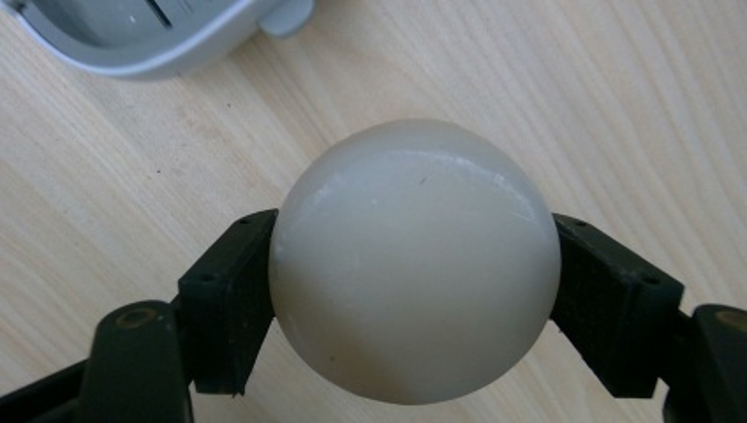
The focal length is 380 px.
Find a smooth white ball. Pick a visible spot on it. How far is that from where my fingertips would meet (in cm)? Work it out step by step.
Where the fingertips would meet: pixel (403, 233), depth ≈ 11.2 cm
Smooth white ball: pixel (416, 251), depth ≈ 7.7 cm
Ahead = object depth - fingertip depth = 7.7 - 11.2 = -3.5 cm
Right of the fingertips ≈ 0.0 cm
Down from the fingertips ≈ 0.1 cm
Total distance = √(ahead² + right² + down²) = √((-3.5)² + 0.0² + 0.1²) = 3.5 cm
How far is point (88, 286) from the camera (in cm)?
17.8
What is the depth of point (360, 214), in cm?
7.5
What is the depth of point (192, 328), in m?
0.067
